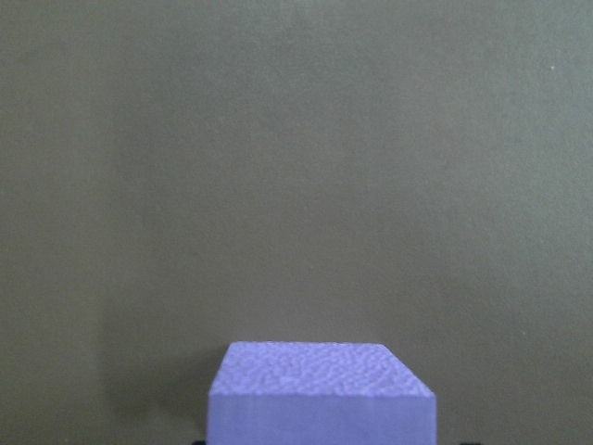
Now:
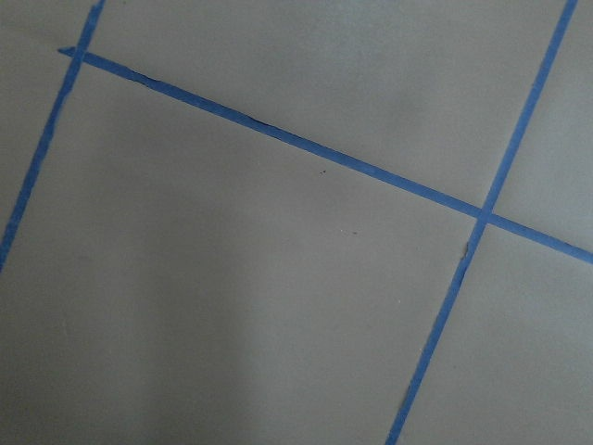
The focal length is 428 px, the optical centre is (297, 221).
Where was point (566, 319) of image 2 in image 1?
out of view
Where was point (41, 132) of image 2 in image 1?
out of view
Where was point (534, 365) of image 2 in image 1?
out of view
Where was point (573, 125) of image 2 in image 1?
out of view
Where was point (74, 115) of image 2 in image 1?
out of view
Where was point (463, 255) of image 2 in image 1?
out of view
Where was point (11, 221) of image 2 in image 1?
out of view
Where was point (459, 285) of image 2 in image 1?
out of view
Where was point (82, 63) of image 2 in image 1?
out of view
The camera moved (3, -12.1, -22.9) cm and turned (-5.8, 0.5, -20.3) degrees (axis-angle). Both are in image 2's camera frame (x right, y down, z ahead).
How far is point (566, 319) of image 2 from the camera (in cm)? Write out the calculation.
Same point in image 1: out of view, so can't triangulate
Estimated depth ≈ 42.6 cm
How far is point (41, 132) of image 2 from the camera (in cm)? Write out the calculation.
Same point in image 1: out of view, so can't triangulate
Estimated depth ≈ 38.4 cm
